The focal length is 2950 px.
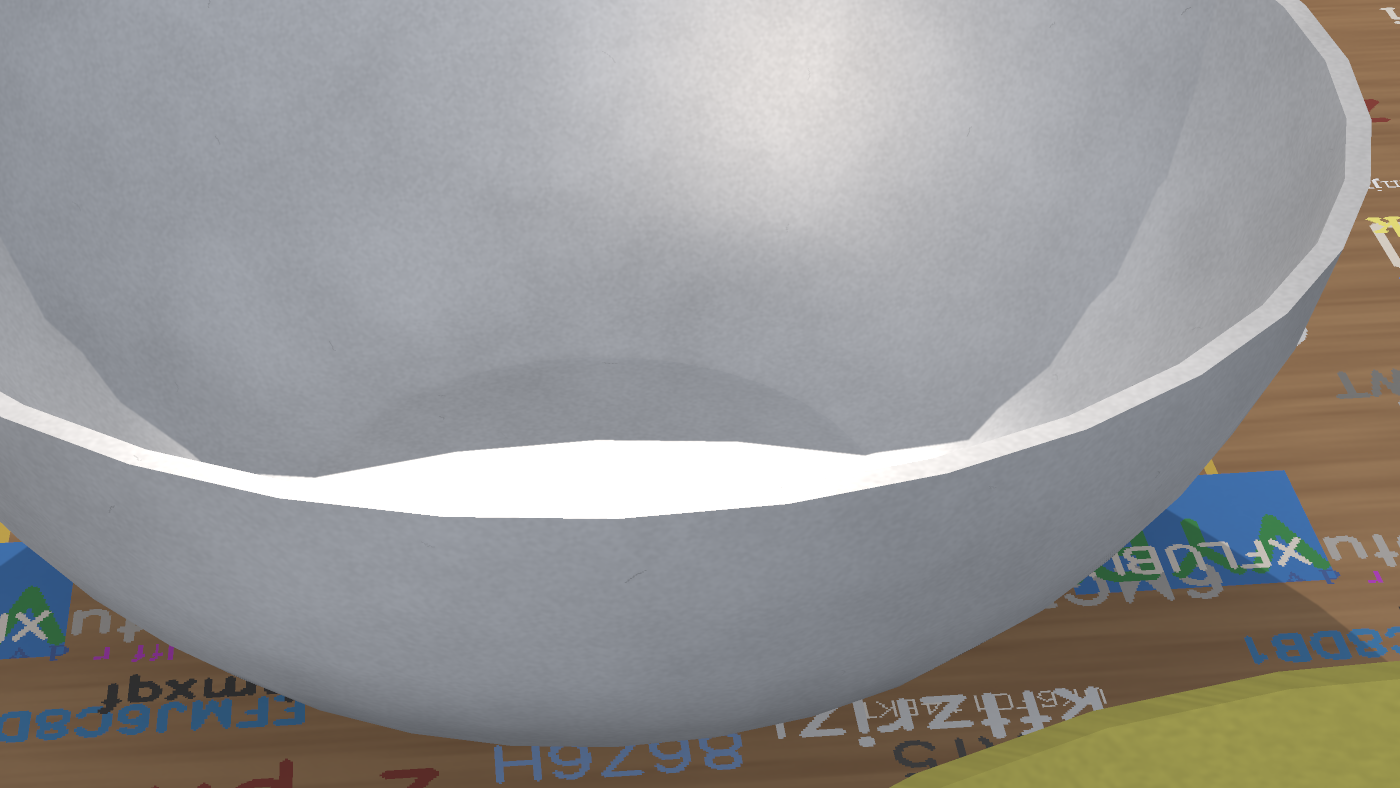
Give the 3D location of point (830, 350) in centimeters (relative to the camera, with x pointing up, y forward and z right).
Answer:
(0.6, 43.3, 1.9)

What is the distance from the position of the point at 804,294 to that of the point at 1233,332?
130 mm

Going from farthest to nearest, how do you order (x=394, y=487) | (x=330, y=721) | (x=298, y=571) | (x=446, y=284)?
(x=446, y=284), (x=394, y=487), (x=330, y=721), (x=298, y=571)

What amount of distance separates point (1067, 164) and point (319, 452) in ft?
0.374

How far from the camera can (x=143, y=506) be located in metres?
0.300

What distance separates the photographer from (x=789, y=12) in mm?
450

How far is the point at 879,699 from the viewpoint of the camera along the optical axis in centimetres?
37.3

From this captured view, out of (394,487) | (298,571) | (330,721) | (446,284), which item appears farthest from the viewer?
(446,284)

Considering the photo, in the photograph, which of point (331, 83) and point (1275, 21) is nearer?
point (1275, 21)

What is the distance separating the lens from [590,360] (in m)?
0.435

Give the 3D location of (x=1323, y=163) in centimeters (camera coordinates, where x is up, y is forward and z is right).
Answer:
(2.8, 36.4, 7.7)

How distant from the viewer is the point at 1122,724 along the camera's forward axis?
11.68 inches

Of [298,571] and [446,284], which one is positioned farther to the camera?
[446,284]

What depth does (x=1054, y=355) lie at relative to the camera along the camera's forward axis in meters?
0.410

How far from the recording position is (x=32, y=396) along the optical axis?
0.386 metres

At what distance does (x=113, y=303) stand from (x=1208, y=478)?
0.509 ft

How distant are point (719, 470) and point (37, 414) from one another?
12.9 cm

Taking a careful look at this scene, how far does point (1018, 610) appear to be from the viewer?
0.332 metres

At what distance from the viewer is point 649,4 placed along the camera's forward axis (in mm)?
454

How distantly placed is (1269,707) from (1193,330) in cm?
9.3

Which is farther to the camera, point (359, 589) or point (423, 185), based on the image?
point (423, 185)

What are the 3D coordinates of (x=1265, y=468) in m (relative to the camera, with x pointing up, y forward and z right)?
(-0.011, 0.418, 0.080)
